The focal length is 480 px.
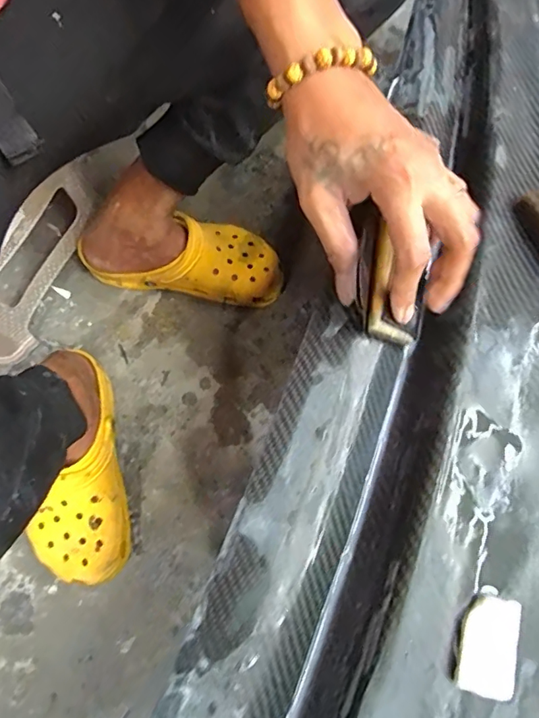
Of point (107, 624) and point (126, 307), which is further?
point (126, 307)

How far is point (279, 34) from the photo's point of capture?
10.69 inches

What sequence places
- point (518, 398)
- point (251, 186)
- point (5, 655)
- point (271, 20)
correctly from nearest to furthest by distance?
1. point (271, 20)
2. point (518, 398)
3. point (5, 655)
4. point (251, 186)

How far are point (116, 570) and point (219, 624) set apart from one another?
1.000 ft

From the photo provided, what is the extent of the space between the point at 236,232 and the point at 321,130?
0.384 meters

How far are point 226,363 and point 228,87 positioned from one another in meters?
0.322

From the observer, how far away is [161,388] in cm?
61.7

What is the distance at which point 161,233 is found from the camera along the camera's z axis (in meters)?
0.558

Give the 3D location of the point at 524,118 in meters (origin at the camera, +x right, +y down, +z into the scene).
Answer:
(0.196, -0.185, 0.368)

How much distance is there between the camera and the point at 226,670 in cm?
26.2

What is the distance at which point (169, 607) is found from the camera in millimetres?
545

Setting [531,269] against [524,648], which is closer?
[524,648]

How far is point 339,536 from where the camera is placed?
294 millimetres

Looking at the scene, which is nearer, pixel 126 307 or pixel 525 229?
pixel 525 229

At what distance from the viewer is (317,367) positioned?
0.313 meters

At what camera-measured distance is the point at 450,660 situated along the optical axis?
0.841ft

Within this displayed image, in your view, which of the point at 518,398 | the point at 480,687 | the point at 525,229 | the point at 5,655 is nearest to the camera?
the point at 480,687

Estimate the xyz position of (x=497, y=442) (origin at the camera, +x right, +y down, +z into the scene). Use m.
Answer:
(0.138, 0.050, 0.290)

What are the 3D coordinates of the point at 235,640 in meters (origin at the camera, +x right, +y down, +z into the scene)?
(-0.019, 0.157, 0.267)

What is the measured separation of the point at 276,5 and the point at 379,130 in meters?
0.092

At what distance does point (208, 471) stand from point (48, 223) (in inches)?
16.31

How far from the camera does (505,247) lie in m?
0.330

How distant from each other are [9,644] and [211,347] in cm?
40.5
